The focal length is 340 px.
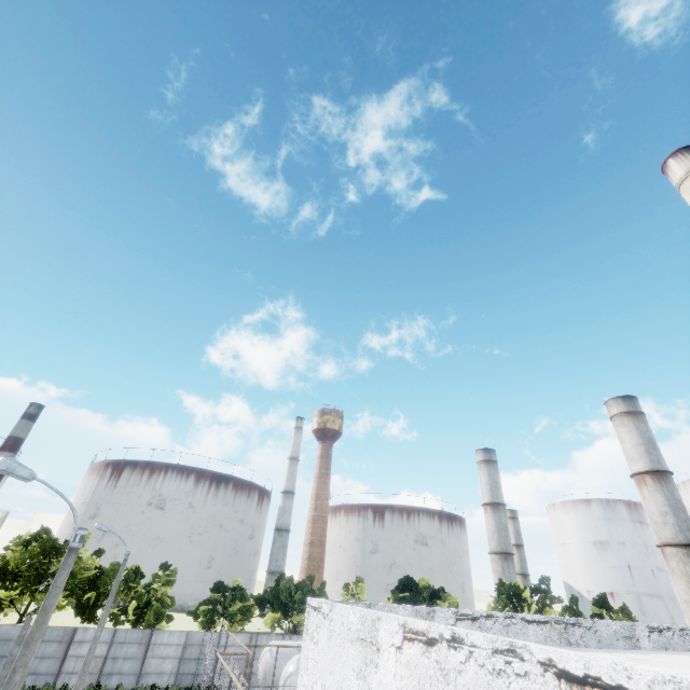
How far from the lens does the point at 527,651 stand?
3.28 metres

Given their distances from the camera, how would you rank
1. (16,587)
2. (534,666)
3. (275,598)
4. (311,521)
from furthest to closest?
(311,521) → (275,598) → (16,587) → (534,666)

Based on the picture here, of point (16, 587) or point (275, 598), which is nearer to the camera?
point (16, 587)

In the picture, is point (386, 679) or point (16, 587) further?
point (16, 587)

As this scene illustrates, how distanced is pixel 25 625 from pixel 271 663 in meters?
17.6

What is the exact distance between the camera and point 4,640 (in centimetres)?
2633

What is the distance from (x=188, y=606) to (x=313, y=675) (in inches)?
3796

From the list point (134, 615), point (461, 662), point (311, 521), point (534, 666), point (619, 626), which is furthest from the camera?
point (311, 521)

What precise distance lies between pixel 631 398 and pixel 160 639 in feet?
265

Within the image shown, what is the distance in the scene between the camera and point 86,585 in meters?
33.8

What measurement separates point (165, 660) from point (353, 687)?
117 feet

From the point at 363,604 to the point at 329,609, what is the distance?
185cm

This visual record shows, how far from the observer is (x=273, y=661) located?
86.3 feet

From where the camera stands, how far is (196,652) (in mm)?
30484

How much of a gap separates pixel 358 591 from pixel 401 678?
4254 cm

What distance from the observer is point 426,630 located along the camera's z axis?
177 inches

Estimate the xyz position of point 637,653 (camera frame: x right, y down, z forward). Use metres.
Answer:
(8.52, 9.00, 10.05)

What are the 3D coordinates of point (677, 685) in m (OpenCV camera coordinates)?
(2.25, 2.30, 2.33)

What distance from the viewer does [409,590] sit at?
3741 cm

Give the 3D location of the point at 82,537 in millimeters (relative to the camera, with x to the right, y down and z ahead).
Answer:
(-6599, 4837, 8672)

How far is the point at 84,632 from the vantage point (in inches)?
1115

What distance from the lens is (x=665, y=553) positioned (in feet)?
177

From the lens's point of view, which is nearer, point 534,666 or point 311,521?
point 534,666
